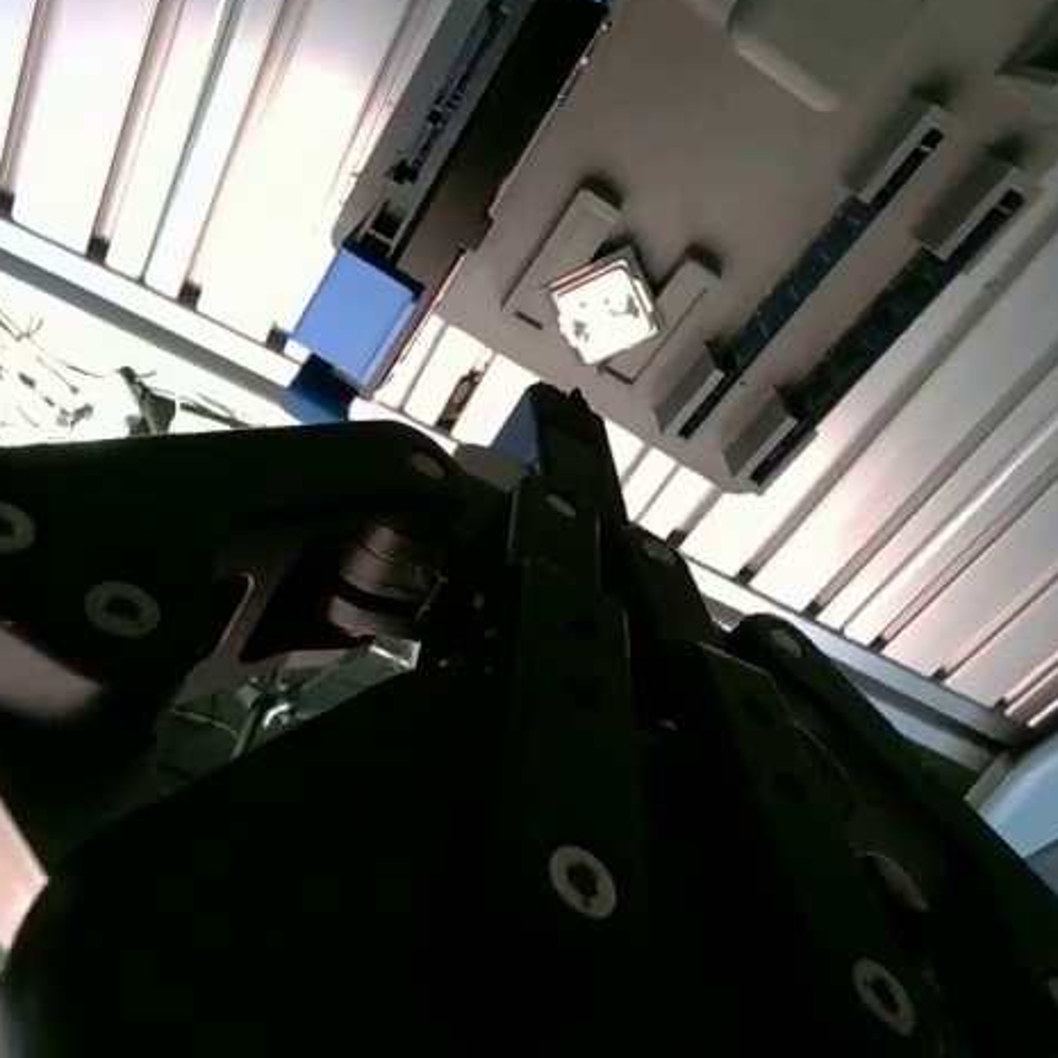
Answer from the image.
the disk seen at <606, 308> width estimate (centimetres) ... 3.7
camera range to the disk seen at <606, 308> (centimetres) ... 34.3
